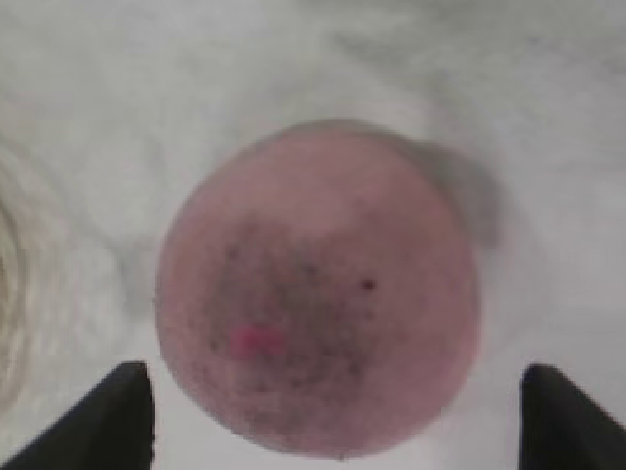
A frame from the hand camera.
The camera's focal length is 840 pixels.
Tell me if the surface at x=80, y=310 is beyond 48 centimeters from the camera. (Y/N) N
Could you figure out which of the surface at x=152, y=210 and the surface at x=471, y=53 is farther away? the surface at x=152, y=210
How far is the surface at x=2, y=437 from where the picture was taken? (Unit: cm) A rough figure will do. It's about 23 centimeters away.
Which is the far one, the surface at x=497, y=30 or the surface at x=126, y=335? The surface at x=126, y=335 is more distant.
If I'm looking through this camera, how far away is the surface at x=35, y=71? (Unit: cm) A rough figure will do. The surface at x=35, y=71 sits about 20 centimeters away.
